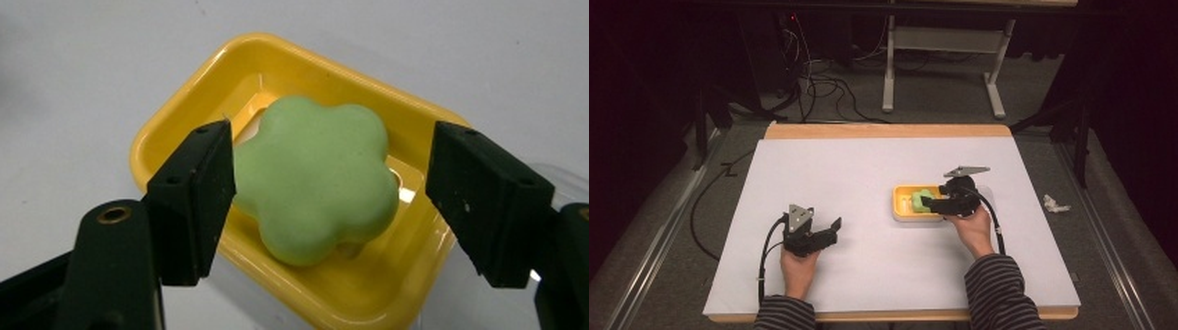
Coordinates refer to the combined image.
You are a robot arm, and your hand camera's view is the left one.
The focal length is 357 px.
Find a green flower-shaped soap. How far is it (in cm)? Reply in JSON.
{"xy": [314, 175], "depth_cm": 12.3}
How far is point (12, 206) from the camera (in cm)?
18.7
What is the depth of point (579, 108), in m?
0.17
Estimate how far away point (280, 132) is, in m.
0.13
